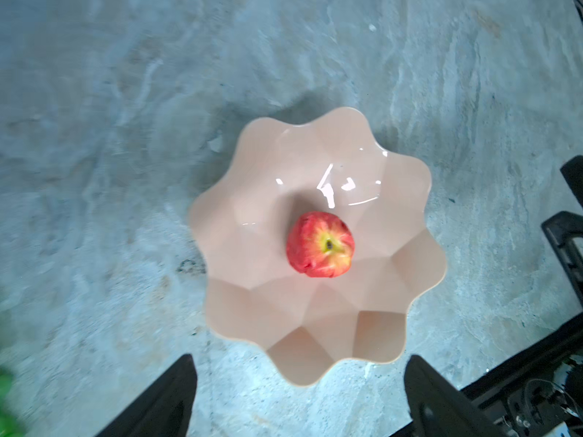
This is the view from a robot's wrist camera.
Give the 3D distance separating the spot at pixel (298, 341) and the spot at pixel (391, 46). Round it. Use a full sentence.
The distance of the spot at pixel (298, 341) from the spot at pixel (391, 46) is about 0.36 metres.
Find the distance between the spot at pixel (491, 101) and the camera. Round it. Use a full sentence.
The estimated depth of the spot at pixel (491, 101) from the camera is 0.33 metres.
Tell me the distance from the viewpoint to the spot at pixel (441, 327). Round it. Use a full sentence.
The estimated depth of the spot at pixel (441, 327) from the camera is 0.31 metres.
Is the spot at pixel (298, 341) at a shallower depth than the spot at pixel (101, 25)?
yes
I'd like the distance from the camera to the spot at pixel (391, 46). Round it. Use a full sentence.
From where the picture was taken, the spot at pixel (391, 46) is about 0.32 metres away.
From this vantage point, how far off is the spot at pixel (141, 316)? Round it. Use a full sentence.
Along the camera's viewing axis, the spot at pixel (141, 316) is 0.28 metres out.
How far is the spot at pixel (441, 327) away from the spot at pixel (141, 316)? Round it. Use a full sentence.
Measured in 3D, the distance from the spot at pixel (441, 327) to the spot at pixel (141, 316) is 0.37 metres.
